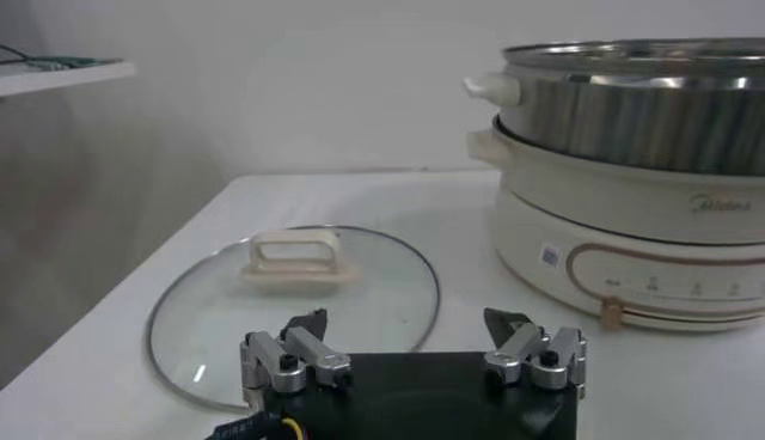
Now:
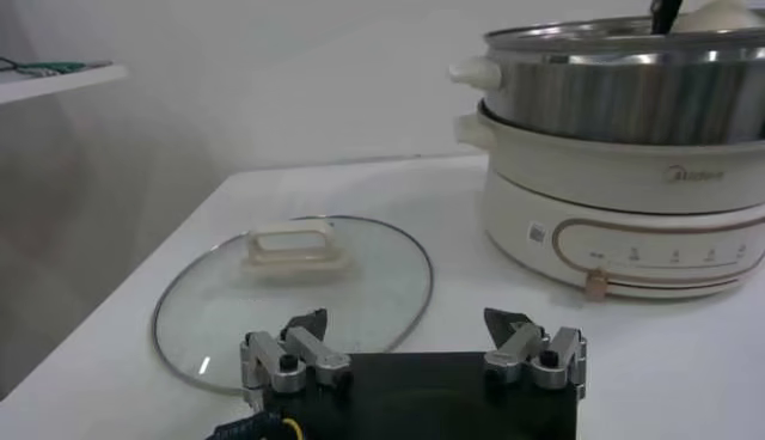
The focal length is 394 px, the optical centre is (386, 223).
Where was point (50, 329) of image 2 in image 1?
[42, 325]
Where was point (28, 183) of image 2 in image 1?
[30, 176]
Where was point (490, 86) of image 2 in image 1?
[508, 103]
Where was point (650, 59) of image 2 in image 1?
[676, 83]
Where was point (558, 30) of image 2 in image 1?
[578, 49]
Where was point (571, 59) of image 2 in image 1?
[593, 79]
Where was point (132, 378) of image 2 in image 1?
[122, 387]
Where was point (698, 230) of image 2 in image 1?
[722, 262]
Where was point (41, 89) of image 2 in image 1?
[49, 82]
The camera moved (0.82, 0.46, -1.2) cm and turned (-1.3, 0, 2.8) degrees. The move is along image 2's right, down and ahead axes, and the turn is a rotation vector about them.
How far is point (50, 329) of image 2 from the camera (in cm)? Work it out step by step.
Same point in image 1: (42, 325)
Lens distortion: small
Without the rotation = (42, 325) rotated by (1.3, 0, -2.8) degrees = (49, 332)
Disparity in y = 332 − 329 = 3 px, too small to triangulate
Depth ≈ 94.8 cm
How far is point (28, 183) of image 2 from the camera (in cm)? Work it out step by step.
Same point in image 1: (30, 176)
Lens distortion: small
Without the rotation = (30, 176) rotated by (1.3, 0, -2.8) degrees = (27, 184)
Disparity in x = 27 − 28 = -1 px, too small to triangulate
Depth ≈ 77.4 cm
